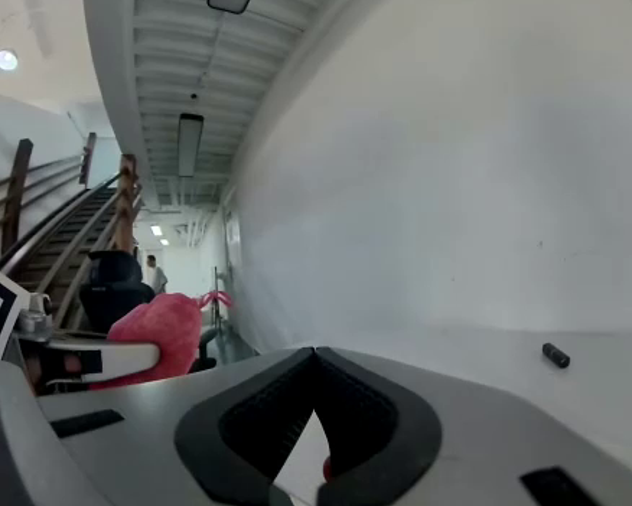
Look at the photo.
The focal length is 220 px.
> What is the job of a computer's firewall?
Blocking unwanted network traffic
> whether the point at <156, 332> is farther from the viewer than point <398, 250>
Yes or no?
No.
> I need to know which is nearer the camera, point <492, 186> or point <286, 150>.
Point <492, 186>.
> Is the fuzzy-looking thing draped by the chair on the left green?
No, it's pink.
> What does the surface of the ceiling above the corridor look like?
It has a ribbed surface with parallel ridges.
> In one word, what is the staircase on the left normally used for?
Climbing
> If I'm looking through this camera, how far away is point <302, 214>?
About 50.3 in.
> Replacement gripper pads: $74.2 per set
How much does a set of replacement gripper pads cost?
$74.2 per set
